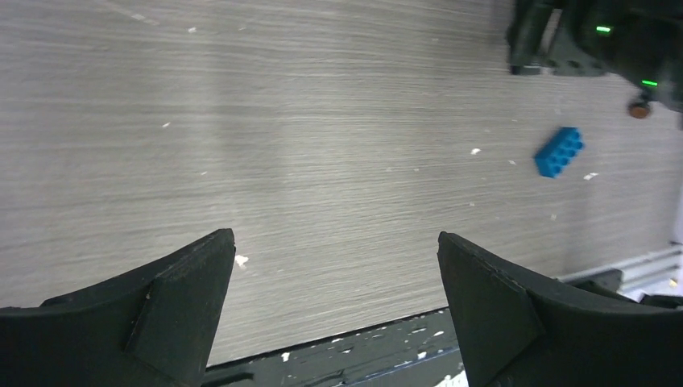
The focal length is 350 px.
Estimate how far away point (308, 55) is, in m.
0.297
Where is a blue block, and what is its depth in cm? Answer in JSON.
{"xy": [553, 157], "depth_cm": 43.1}
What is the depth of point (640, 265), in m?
0.615
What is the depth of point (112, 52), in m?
0.240
